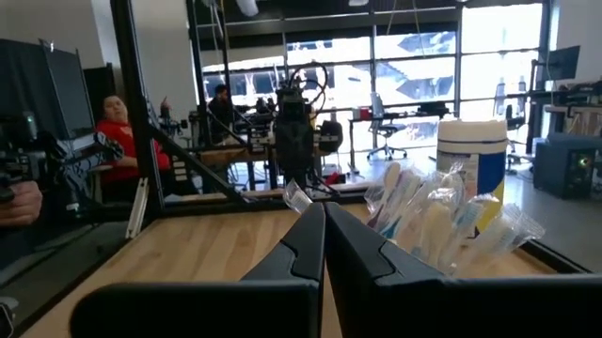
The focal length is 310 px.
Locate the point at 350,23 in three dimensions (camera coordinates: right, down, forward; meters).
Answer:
(0.725, -2.050, 4.368)

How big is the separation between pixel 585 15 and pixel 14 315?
469.8cm

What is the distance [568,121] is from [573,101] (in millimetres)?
228

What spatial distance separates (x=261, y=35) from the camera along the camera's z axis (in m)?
4.40

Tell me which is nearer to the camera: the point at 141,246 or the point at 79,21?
the point at 141,246

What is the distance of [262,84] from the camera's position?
403.5 cm

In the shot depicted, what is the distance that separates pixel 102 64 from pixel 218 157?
2.57m

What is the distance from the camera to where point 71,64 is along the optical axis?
2.94 m

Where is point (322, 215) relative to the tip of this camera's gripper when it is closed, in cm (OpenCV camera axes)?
(-0.4, -0.3, -1.6)

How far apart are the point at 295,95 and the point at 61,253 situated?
2.68 m

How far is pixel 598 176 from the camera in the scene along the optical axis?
2677 millimetres

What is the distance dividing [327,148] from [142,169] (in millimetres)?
451

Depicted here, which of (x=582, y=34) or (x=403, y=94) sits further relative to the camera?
(x=403, y=94)

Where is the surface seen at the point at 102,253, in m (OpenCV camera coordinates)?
(-0.389, 0.174, 0.594)

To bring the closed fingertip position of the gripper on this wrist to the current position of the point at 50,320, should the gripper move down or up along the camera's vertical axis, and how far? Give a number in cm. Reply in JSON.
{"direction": "down", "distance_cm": 19.2}

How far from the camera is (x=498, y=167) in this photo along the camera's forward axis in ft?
1.59

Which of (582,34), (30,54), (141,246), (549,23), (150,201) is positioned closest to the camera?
(141,246)

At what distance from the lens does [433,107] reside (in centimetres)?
420.4

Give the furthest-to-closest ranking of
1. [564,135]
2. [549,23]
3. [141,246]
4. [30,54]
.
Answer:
1. [549,23]
2. [564,135]
3. [30,54]
4. [141,246]

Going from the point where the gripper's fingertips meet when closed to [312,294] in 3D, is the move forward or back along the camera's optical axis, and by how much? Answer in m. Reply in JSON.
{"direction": "back", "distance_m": 0.075}

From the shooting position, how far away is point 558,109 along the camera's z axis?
3162 mm

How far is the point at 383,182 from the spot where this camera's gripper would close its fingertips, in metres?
0.29

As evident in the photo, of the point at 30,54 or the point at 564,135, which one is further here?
the point at 564,135

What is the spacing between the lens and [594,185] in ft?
8.76

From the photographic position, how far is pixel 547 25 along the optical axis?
3.54 metres

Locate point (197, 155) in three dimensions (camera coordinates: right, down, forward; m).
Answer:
(-0.603, -0.059, 1.788)

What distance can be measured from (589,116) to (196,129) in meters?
3.56
